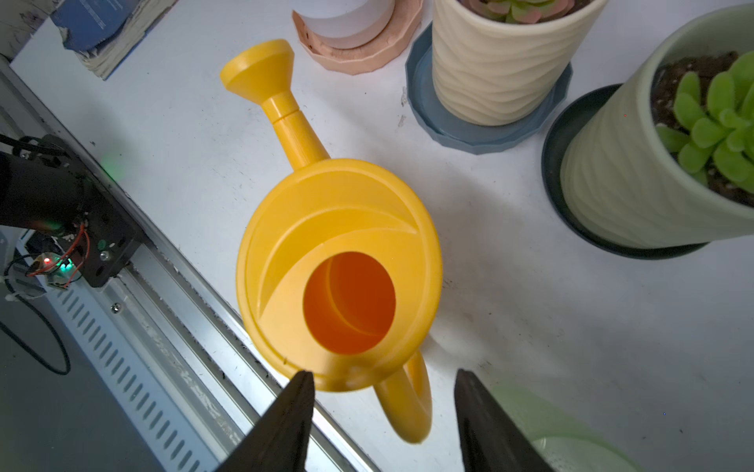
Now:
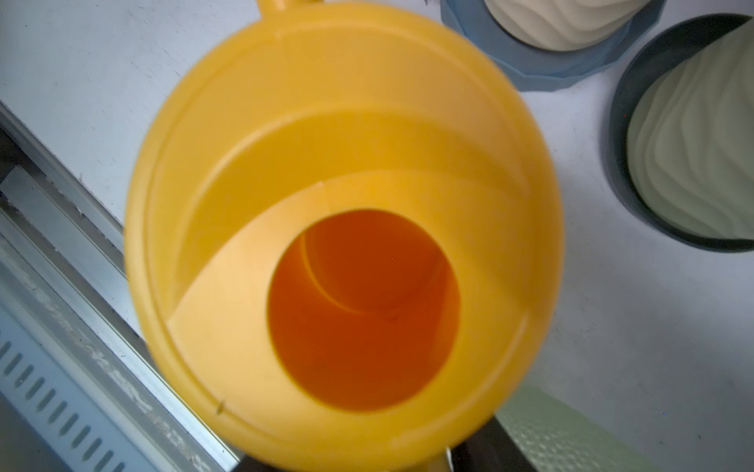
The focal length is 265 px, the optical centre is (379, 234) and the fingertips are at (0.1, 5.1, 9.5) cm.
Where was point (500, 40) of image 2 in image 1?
[457, 123]
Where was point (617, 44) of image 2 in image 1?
[542, 114]
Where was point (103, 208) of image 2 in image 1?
[192, 267]
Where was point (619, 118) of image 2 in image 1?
[552, 166]
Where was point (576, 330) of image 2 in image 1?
[548, 335]
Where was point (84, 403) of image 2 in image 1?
[173, 412]
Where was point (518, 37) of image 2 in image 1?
[467, 121]
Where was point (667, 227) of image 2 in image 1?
[604, 243]
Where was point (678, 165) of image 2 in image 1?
[588, 198]
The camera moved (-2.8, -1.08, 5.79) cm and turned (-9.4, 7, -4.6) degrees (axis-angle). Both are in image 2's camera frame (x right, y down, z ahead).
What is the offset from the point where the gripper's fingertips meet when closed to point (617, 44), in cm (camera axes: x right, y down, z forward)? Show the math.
In image 1: (542, 114)
Lens distortion: small
With the camera's turn undone = (542, 114) rotated by (9.4, -7, 4.6) degrees = (523, 81)
Shift in x = 523 - 617 = -94 px
Pixels from centre = 523 - 379 = 144 px
Depth = (focal length · move right - pixels from centre · move ahead) / shift = (265 · (-2.8) - 144 · 5.79) / (-94) = (-742 - 833.76) / (-94) = -1575.76 / (-94) = 16.8 cm
Right of the camera ≈ 15.2 cm
Down from the camera ≈ -11.3 cm
From the fingertips = (right, down, depth) - fingertips = (15.2, -11.3, 16.8) - (0.1, 5.1, 9.5) = (15.1, -16.4, 7.3) cm
Would the fingertips close on that exact spot? no
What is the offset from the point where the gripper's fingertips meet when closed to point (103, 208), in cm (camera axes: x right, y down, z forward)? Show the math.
In image 1: (192, 267)
Lens distortion: small
With the camera's turn undone = (192, 267) rotated by (9.4, -7, 4.6) degrees = (139, 206)
Shift in x = 139 - 103 = 36 px
Pixels from centre = 139 - 379 = -240 px
Depth = (focal length · move right - pixels from centre · move ahead) / shift = (265 · (-2.8) - (-240) · 5.79) / 36 = (-742 - (-1389.6)) / 36 = 647.6 / 36 = 18.0 cm
Right of the camera ≈ -18.9 cm
Down from the camera ≈ -1.6 cm
From the fingertips = (right, down, depth) - fingertips = (-18.9, -1.6, 18.0) - (0.1, 5.1, 9.5) = (-19.0, -6.7, 8.5) cm
Would the fingertips close on that exact spot? no
